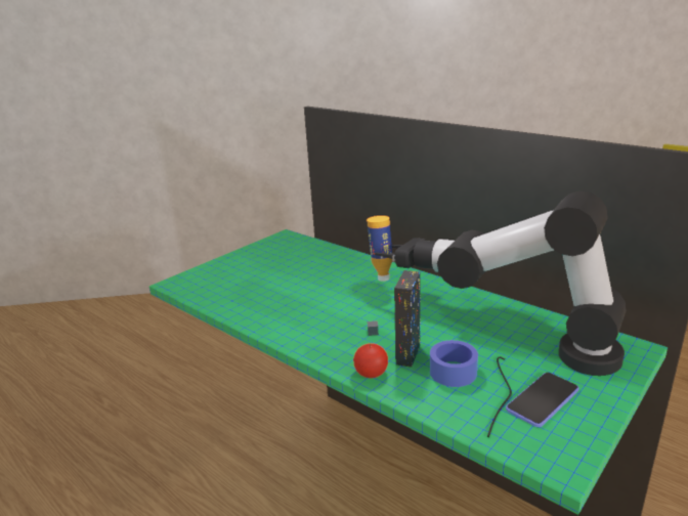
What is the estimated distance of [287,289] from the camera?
155.3cm

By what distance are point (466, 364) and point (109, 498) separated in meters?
1.529

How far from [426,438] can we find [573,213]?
4.301 feet

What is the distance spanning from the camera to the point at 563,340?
46.63 inches

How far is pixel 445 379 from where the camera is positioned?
1.118 metres

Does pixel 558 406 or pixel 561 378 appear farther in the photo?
pixel 561 378

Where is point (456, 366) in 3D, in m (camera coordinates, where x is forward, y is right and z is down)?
(1.105, 0.226, 0.218)

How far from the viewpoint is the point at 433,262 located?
1255 mm

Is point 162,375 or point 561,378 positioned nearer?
point 561,378

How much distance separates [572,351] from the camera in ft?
3.756

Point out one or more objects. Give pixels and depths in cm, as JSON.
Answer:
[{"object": "phone", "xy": [542, 399], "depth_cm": 105.4}, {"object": "box", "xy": [407, 317], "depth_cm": 114.0}, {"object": "bottle", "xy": [380, 245], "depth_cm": 134.6}]

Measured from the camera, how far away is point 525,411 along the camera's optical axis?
1.029 m

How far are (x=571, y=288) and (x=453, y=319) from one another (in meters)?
0.326

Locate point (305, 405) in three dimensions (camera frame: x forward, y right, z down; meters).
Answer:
(2.376, -0.162, 0.631)

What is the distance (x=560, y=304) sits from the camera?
1.501 m

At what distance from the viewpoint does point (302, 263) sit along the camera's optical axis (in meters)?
1.700

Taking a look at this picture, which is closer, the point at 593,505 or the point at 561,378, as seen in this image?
the point at 561,378

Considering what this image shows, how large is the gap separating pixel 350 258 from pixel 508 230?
2.150 ft
